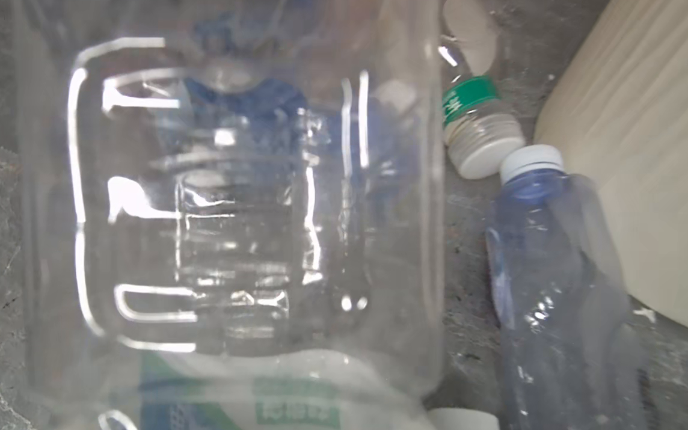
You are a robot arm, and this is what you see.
Operator: What depth would a depth sensor at the camera report for the surface at 548,132?
[A] 23 cm
[B] 33 cm
[C] 16 cm
[D] 12 cm
Robot: [B] 33 cm
Operator: Find the distance between the surface at 667,416 and the camera.
[A] 38 cm
[B] 57 cm
[C] 26 cm
[D] 17 cm
Robot: [C] 26 cm
Operator: How far back from the lens is the surface at 539,304?
[A] 23 cm
[B] 37 cm
Robot: [A] 23 cm
Operator: Range to the surface at 465,404?
[A] 14 cm
[B] 24 cm
Robot: [B] 24 cm
Operator: Judge whether the surface at 654,124 lies more than 54 cm away from the camera.
[A] No
[B] Yes
Robot: [A] No
Operator: Depth estimate for the surface at 661,8, please.
[A] 42 cm
[B] 24 cm
Robot: [B] 24 cm
Operator: Check whether the distance from the camera to the surface at 441,396 is below 11 cm.
[A] No
[B] Yes
Robot: [A] No
